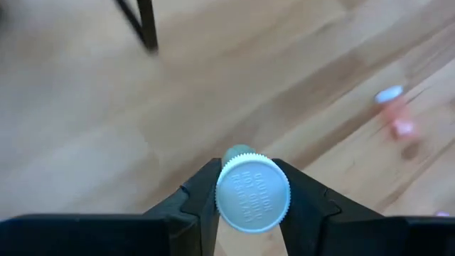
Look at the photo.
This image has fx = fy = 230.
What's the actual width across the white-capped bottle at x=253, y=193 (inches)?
About 1 in
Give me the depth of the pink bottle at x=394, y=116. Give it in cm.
About 29 cm
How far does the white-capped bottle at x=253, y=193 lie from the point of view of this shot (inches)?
About 3 in
